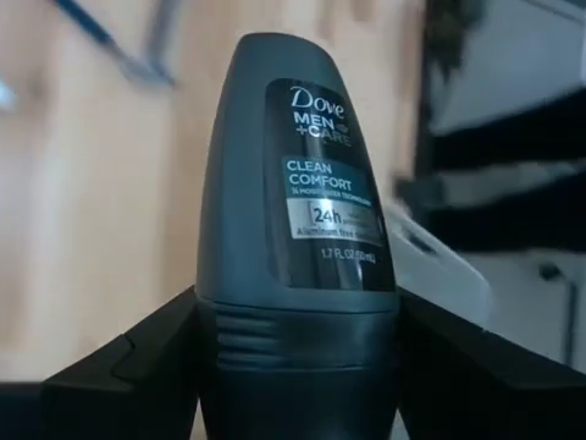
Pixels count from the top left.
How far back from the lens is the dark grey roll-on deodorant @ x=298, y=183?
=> Approximately 81 millimeters.
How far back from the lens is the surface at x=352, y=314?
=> Approximately 75 millimeters.
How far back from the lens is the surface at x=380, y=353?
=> Approximately 79 millimeters.
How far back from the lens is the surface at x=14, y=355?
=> Approximately 263 millimeters.
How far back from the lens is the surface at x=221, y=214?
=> Approximately 80 millimeters.
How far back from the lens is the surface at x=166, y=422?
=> Approximately 68 millimeters.
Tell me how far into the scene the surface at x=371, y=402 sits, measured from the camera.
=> Approximately 77 millimeters.
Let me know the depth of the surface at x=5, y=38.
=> Approximately 263 millimeters.
